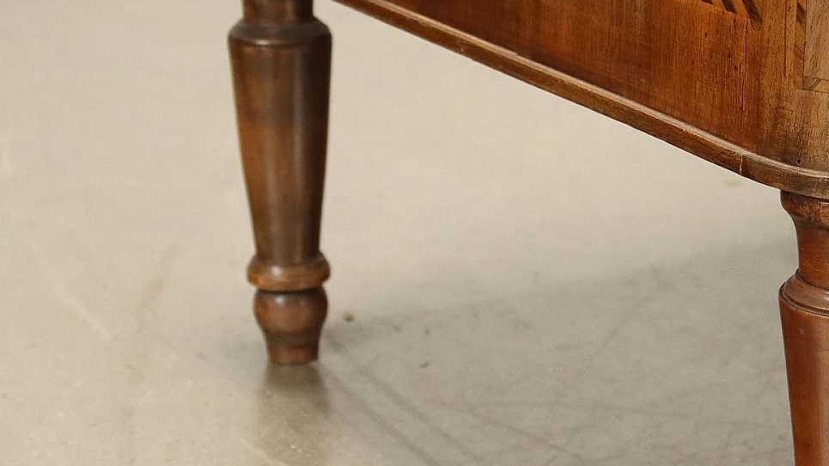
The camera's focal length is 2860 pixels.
1. Let me know whether the leg knob at column 291, row 324 exceeds 0.08m in width.
no
2. Could you estimate how far the leg knob at column 291, row 324 is from the camera? [meters] Round it.
2.0m
